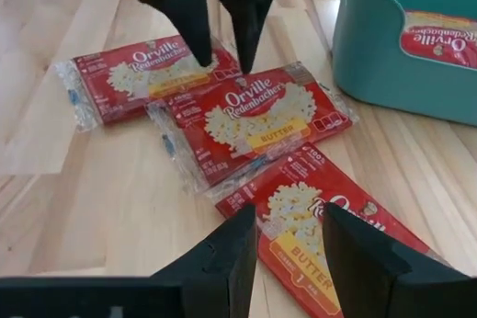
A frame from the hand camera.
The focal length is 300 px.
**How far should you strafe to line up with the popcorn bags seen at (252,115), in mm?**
left 24

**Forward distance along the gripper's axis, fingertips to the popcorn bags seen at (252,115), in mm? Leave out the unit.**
189

